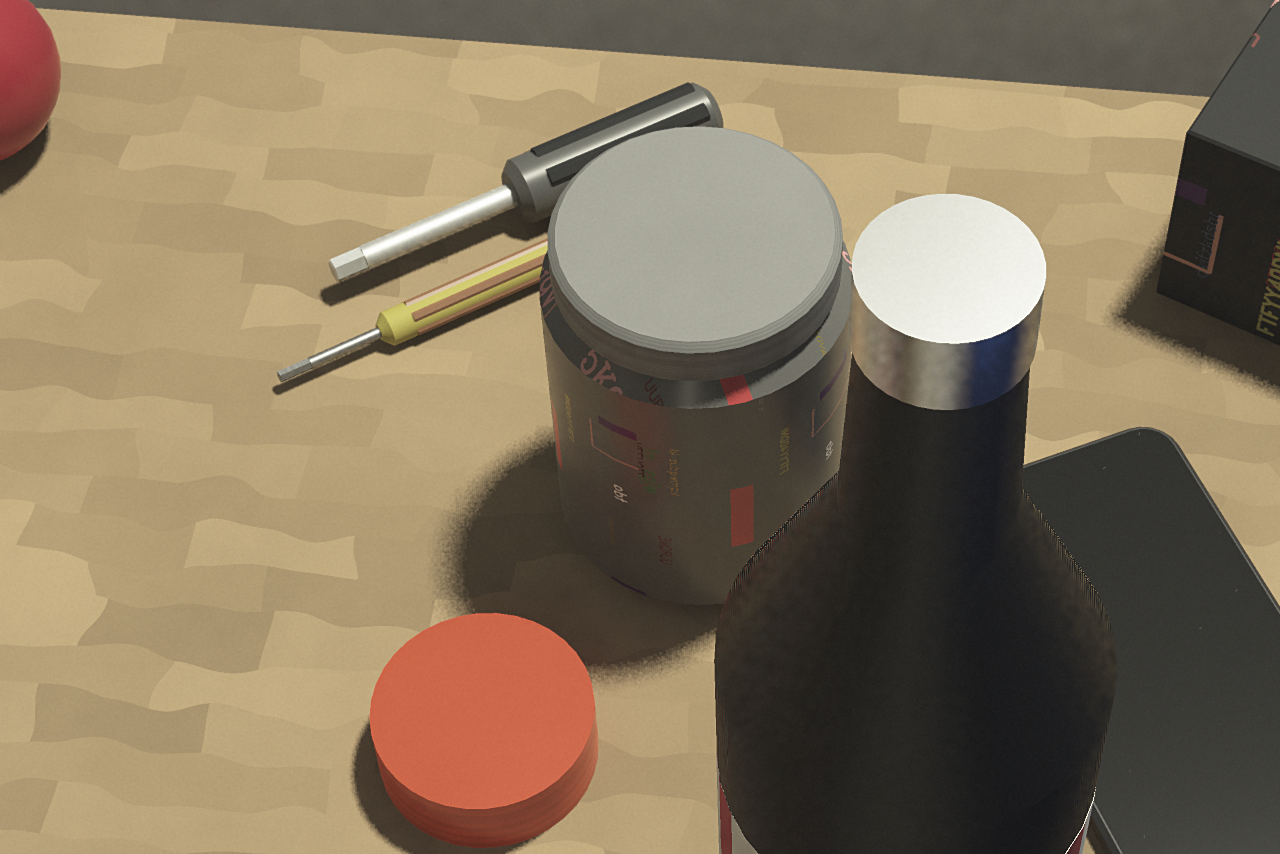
How far apart, point to point, are the spot at pixel 1017,848 and the bottle near 919,585?
About 0.070m
Where along the depth axis is the cylinder near 485,730, counting from the camera?
About 0.694m
How far is the spot at pixel 768,402 from me, looking through this camera?
About 0.664m
For this image, is the bottle near 919,585 less than 0.88m away from the camera?
Yes
From the camera's point of view, which is nearer: the jar near 693,353 or the screwdriver near 540,175?
The jar
I need to know if the spot at pixel 797,144 is closer than 0.6m to the camera.
No
